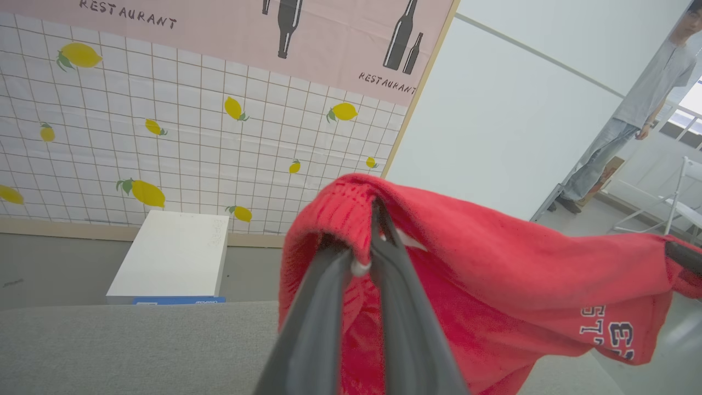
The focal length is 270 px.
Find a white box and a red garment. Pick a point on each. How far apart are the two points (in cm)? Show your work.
White box: at (171, 266), depth: about 64.6 cm
Red garment: at (561, 314), depth: about 16.8 cm
Gap across the image: about 58.9 cm
Depth gap = 64.6 - 16.8 = 47.8 cm
Straight-line distance = sqrt(gap across the image^2 + depth gap^2) = sqrt(58.9^2 + 47.8^2) = 75.9 cm
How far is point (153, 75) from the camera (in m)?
0.574
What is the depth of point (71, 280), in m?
0.672
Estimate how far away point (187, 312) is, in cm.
38.4
